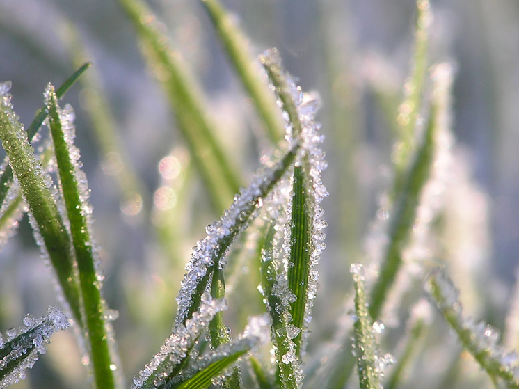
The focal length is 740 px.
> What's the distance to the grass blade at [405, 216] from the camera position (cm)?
Around 9.9 centimeters.
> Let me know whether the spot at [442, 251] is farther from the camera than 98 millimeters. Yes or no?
Yes.
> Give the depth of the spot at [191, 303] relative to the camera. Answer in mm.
Around 69 millimeters.
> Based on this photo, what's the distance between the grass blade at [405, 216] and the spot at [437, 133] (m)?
Around 0.012 meters.
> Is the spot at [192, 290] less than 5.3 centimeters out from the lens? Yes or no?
No.
